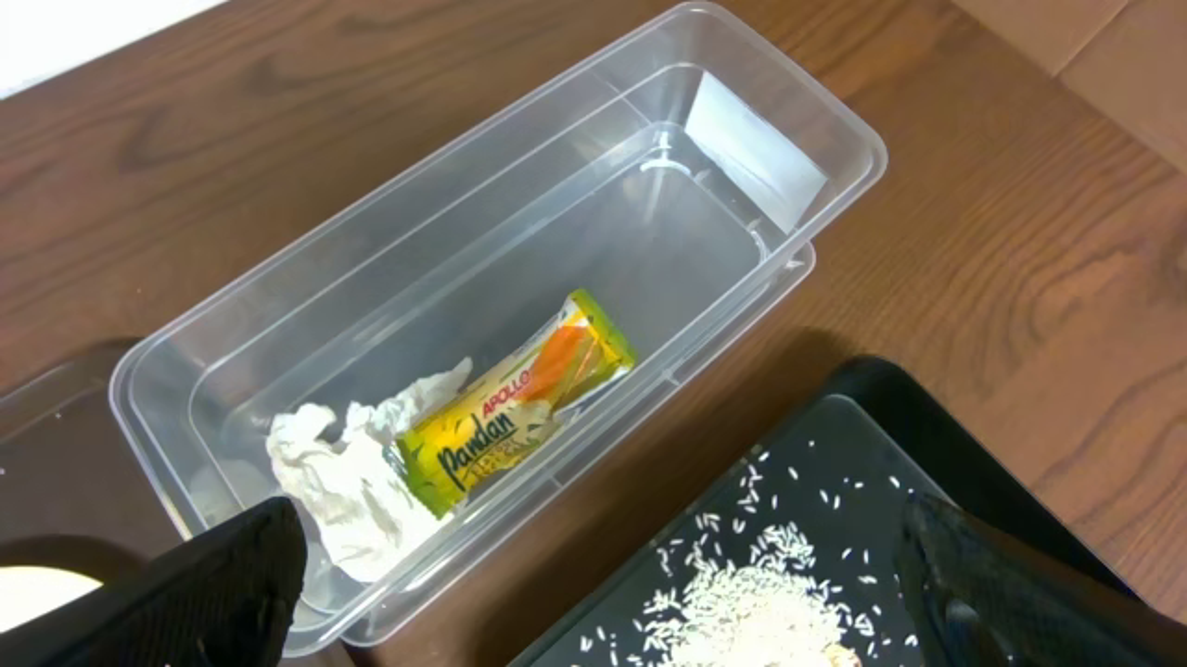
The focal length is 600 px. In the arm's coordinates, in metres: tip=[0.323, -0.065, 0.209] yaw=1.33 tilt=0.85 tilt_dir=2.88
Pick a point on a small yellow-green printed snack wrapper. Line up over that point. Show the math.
Small yellow-green printed snack wrapper: pixel (492, 427)
Where the gripper would land: (576, 586)
Offset right in the image ≈ -0.044 m
Offset up in the image ≈ 0.073 m
Image right, in the arm's axes = (cos(yaw), sin(yaw)) = (cos(1.33), sin(1.33)) = (0.238, 0.971)
Image up, in the arm's axes = (-sin(yaw), cos(yaw)) = (-0.971, 0.238)
Move = offset right × image right + offset up × image up = -0.044 × (0.238, 0.971) + 0.073 × (-0.971, 0.238) = (-0.081, -0.025) m
New position = tip + move = (0.323, -0.065) + (-0.081, -0.025) = (0.242, -0.090) m
Distance to move = √((-0.081)² + (-0.025)²) = 0.085 m
Lined up before moving (within 0.02 m)? 0.085 ≥ 0.02, so no
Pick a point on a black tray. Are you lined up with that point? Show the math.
Black tray: pixel (876, 445)
Where the gripper would land: (576, 586)
Offset right in the image ≈ 0.159 m
Offset up in the image ≈ 0.072 m
Image right, in the arm's axes = (cos(yaw), sin(yaw)) = (cos(1.33), sin(1.33)) = (0.238, 0.971)
Image up, in the arm's axes = (-sin(yaw), cos(yaw)) = (-0.971, 0.238)
Move = offset right × image right + offset up × image up = 0.159 × (0.238, 0.971) + 0.072 × (-0.971, 0.238) = (-0.032, 0.172) m
New position = tip + move = (0.323, -0.065) + (-0.032, 0.172) = (0.291, 0.107) m
Distance to move = √((-0.032)² + 0.172²) = 0.175 m
Lined up (within 0.02 m)? 0.175 ≥ 0.02, so no
